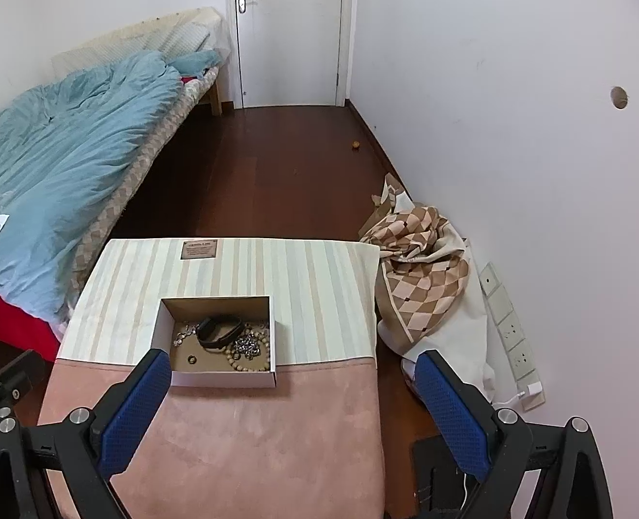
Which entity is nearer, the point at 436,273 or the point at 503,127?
the point at 503,127

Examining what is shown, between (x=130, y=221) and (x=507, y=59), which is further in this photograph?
(x=130, y=221)

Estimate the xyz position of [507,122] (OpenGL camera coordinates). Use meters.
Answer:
(0.520, 0.372, -0.633)

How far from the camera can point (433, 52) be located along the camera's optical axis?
90.3 cm

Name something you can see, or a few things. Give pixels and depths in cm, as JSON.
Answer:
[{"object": "checked cloth", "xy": [421, 277], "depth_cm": 88.2}, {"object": "blue duvet", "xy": [53, 166], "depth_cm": 57.9}]

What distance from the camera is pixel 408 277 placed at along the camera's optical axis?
0.89 metres

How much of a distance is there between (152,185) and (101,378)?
1379mm

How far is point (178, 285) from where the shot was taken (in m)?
0.51

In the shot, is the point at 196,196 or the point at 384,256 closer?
the point at 384,256

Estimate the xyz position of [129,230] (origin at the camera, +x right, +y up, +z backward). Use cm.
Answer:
(-89.7, 14.4, -121.0)

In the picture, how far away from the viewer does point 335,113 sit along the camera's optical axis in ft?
7.28

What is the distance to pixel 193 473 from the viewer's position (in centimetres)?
30.5

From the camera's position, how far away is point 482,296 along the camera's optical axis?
2.693 ft

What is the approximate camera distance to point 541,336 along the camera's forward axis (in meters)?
0.57

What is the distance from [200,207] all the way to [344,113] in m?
1.52

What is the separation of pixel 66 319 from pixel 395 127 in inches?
63.35

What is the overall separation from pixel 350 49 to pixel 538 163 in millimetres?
2017

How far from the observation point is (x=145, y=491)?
0.883 ft
